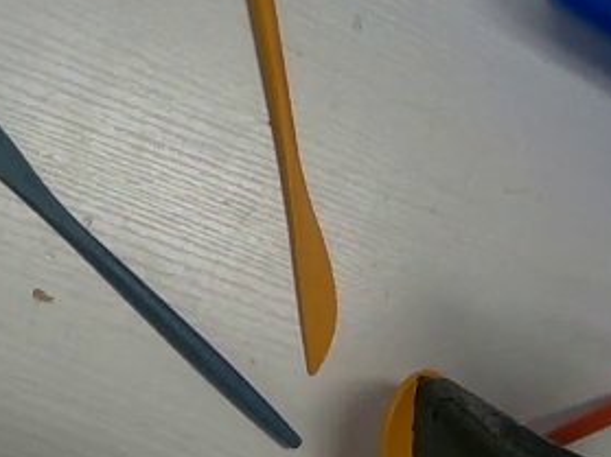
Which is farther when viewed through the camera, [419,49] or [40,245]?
[419,49]

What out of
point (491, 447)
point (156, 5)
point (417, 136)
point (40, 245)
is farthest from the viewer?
point (417, 136)

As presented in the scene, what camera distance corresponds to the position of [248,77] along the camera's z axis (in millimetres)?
314

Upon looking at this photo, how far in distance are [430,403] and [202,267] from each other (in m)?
0.171

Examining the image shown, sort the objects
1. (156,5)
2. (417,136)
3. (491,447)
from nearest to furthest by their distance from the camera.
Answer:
(491,447)
(156,5)
(417,136)

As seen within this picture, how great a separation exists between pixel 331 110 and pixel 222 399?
11.3 cm

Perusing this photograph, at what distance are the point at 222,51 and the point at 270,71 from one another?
0.019m

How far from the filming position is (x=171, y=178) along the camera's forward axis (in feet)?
0.987

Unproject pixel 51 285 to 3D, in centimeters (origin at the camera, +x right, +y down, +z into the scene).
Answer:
(-8.6, 1.9, 28.3)

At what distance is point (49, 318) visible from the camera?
28.2cm

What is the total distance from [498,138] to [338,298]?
0.090m

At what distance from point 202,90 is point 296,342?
0.315 ft

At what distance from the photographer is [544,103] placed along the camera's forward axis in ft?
1.161

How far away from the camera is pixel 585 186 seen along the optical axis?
35.7 cm

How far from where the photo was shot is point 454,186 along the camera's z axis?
1.107ft

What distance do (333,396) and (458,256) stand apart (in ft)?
0.238

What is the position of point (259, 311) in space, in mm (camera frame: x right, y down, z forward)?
(-17, 30, 307)

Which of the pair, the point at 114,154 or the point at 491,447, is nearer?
the point at 491,447

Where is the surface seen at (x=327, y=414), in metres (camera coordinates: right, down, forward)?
(0.008, 0.068, 0.312)

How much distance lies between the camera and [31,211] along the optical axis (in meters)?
0.284

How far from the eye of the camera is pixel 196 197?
0.994 feet

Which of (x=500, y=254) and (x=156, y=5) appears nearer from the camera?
(x=156, y=5)

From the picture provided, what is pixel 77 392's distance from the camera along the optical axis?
28.3 centimetres
